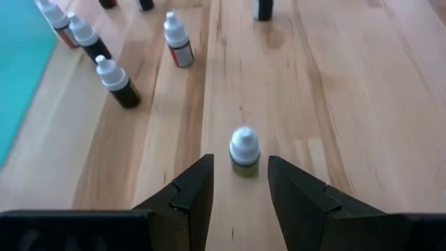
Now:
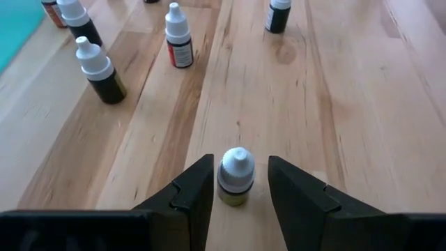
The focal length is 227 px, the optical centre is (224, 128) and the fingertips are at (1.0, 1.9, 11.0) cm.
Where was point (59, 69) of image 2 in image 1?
[80, 84]
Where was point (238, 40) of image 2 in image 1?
[231, 33]
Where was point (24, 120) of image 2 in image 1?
[61, 131]
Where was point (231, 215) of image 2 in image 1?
[244, 186]
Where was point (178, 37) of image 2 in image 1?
[178, 41]
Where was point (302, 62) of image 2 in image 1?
[290, 44]
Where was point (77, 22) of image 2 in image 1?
[88, 42]
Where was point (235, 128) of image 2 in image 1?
[239, 113]
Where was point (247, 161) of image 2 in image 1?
[252, 136]
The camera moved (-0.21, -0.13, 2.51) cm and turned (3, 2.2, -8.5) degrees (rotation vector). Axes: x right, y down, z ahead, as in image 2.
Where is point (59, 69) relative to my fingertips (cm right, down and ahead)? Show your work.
Same point in image 1: (80, 84)
Lens distortion: small
Corrected for the turn = (80, 84) rotated by (-3, -2.2, 8.5) degrees = (77, 74)
Disparity in x = 77 - 59 = 18 px
Pixels from centre = 77 - 224 = -147 px
Depth = (focal length * move right - pixels from centre * move ahead) / disparity = (227 * (-0.21) - (-147) * 2.51) / 18 = (-47.67 - (-368.97)) / 18 = 321.3 / 18 = 17.9 cm
Right of the camera: about -13.3 cm
Down from the camera: about -4.7 cm
From the fingertips = (right, down, depth) - fingertips = (-13.3, -4.7, 17.9) - (1.0, 1.9, 11.0) = (-14.3, -6.6, 6.9) cm
Would the fingertips close on that exact spot? no
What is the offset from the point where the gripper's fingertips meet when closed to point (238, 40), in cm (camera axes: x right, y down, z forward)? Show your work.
Same point in image 1: (231, 33)
Lens distortion: small
Corrected for the turn = (231, 33) rotated by (-3, -2.2, 8.5) degrees = (235, 48)
Disparity in y = 48 - 40 = 8 px, too small to triangulate
Estimated depth: about 20.8 cm
Right of the camera = (x - centre x) * depth / focal length = (238 - 224) * 20.8 / 227 = 1.3 cm
Down from the camera = (y - centre y) * depth / focal length = (40 - 128) * 20.8 / 227 = -8.1 cm
From the fingertips = (right, down, depth) - fingertips = (1.3, -8.1, 20.8) - (1.0, 1.9, 11.0) = (0.3, -10.0, 9.8) cm
Would the fingertips close on that exact spot? no
